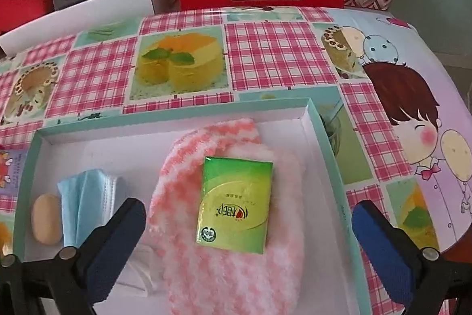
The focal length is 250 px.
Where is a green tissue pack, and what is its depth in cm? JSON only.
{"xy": [236, 188], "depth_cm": 16.1}
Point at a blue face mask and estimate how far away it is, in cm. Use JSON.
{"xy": [91, 193], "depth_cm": 17.5}
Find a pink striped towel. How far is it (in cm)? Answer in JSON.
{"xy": [216, 288], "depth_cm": 15.6}
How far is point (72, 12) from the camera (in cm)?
33.9
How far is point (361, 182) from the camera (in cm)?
21.2
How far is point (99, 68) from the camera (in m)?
0.29
